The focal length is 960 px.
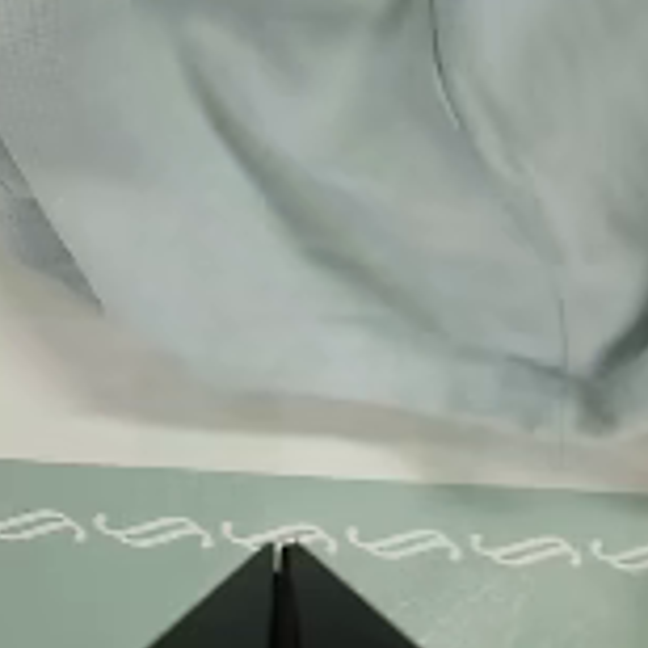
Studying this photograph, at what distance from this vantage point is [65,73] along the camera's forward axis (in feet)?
0.815

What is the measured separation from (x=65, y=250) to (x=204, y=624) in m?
0.146

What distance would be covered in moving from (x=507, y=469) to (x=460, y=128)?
0.103m

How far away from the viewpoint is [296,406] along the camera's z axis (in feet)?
0.934

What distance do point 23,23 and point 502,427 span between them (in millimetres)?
174

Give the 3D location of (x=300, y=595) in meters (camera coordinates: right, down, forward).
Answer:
(-0.004, 0.047, 0.163)

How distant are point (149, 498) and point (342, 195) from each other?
10.6 centimetres

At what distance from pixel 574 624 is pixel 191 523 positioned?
12.7 centimetres

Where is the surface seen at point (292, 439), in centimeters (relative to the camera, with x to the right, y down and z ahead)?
(-0.9, 3.5, 28.7)

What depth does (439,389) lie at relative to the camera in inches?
11.33

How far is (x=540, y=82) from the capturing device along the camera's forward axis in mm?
268

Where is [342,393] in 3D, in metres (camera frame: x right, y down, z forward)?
(0.006, 0.021, 0.284)

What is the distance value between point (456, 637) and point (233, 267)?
0.451ft

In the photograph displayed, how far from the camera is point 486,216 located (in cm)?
27.6

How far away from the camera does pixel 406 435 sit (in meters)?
0.290

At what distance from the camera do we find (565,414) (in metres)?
0.294

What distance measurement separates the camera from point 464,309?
28.1 centimetres

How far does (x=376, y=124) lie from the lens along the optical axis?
27.0 cm
